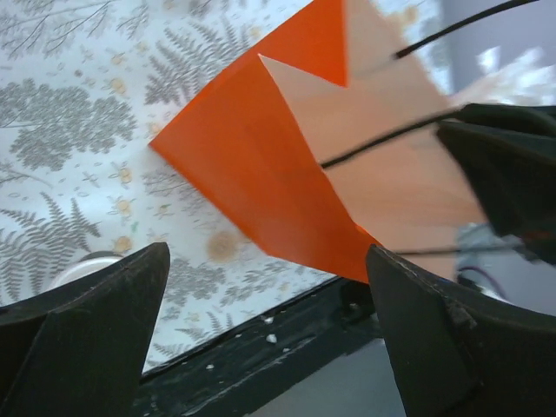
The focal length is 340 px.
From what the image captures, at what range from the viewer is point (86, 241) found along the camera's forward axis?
36.4 centimetres

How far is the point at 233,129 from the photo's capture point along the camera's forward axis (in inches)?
8.82

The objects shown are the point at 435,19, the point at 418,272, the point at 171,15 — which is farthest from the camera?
the point at 435,19

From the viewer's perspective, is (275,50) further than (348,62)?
Yes

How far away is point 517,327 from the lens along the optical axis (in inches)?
2.39

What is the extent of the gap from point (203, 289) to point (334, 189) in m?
0.289

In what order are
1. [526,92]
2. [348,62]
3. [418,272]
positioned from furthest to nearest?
[526,92] > [348,62] > [418,272]

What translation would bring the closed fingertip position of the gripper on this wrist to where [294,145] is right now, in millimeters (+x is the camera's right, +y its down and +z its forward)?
(14, -54, 35)

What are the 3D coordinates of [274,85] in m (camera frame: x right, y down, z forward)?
(0.002, -0.060, 0.161)

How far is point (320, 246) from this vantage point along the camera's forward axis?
280 mm

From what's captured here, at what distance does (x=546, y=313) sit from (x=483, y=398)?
2.529 ft

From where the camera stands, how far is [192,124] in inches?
10.46

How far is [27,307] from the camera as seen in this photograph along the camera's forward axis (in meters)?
0.077

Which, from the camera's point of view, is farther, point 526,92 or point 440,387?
point 526,92

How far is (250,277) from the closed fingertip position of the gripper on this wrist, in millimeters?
317

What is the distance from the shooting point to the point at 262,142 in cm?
21.0

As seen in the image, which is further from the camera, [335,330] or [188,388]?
[335,330]

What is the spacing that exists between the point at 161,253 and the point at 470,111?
0.208m

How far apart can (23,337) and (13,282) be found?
351mm

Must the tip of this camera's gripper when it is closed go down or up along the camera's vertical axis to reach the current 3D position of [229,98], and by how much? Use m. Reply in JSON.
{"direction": "up", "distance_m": 0.084}

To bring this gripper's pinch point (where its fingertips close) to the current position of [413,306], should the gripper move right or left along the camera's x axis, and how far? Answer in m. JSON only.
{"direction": "right", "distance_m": 0.044}

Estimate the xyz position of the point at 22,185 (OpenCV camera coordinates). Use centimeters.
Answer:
(-24.7, -2.6, 33.4)

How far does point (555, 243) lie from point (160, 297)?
8.16 inches

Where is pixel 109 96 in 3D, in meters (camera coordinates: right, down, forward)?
(-0.173, -0.123, 0.363)

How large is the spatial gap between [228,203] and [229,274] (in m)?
0.114

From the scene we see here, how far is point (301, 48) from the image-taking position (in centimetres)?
20.7

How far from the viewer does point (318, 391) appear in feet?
1.726
